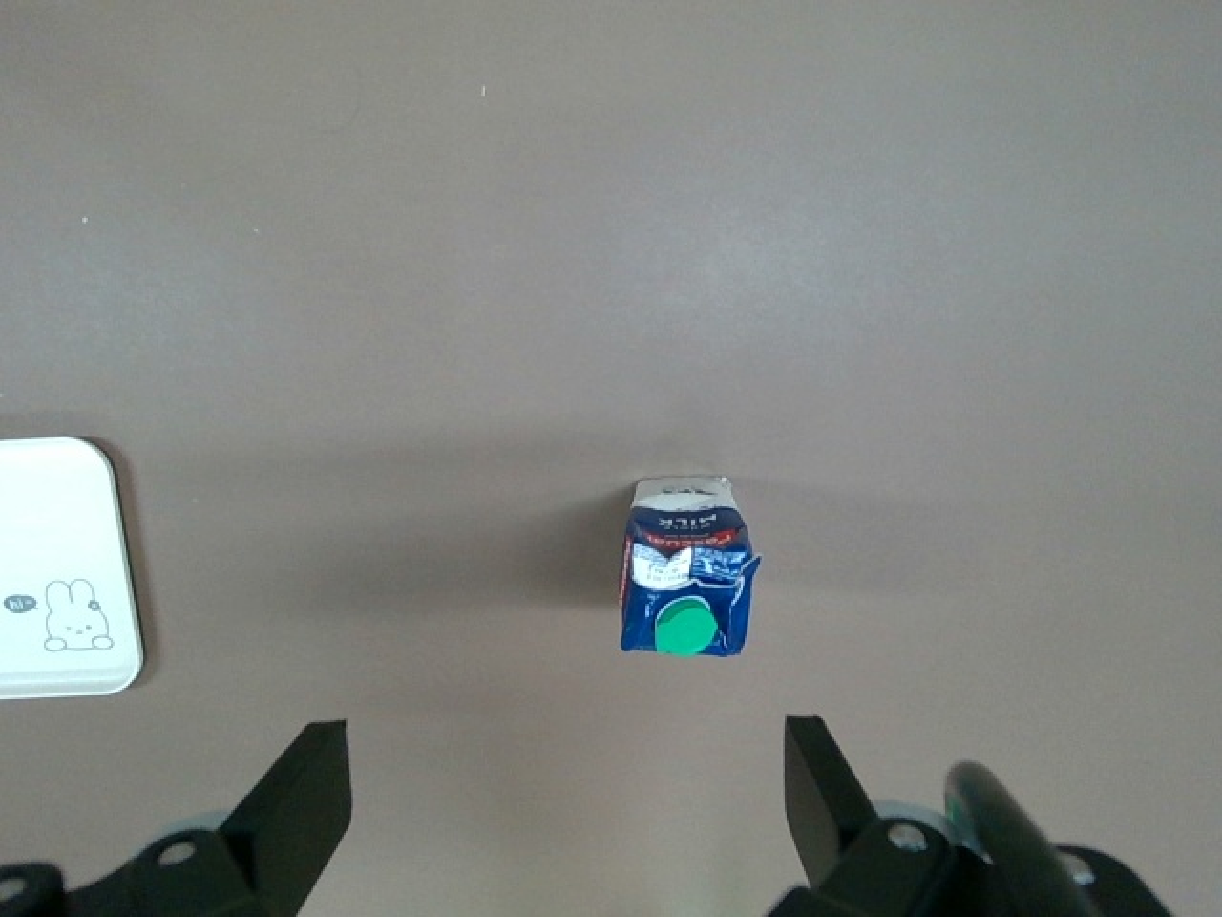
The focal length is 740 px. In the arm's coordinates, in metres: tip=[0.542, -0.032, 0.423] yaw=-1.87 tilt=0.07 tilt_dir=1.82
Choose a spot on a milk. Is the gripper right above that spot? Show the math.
Milk: at (684, 593)
Where the gripper would land: (627, 455)
Gap right in the picture ≈ 0.036 m
Gap up in the picture ≈ -0.046 m
Picture right, in the arm's axes = (cos(yaw), sin(yaw)) = (cos(-1.87), sin(-1.87)) = (-0.295, -0.956)
Picture up, in the arm's axes = (-sin(yaw), cos(yaw)) = (0.956, -0.295)
Move = gap right · picture right + gap up · picture up = 0.036 · (-0.295, -0.956) + (-0.046) · (0.956, -0.295) = (-0.055, -0.021) m
Target = tip + move = (0.542, -0.032) + (-0.055, -0.021) = (0.487, -0.053) m
Length of the move = √((-0.055)² + (-0.021)²) = 0.059 m
Lined up (within 0.02 m)? 0.059 ≥ 0.02, so no
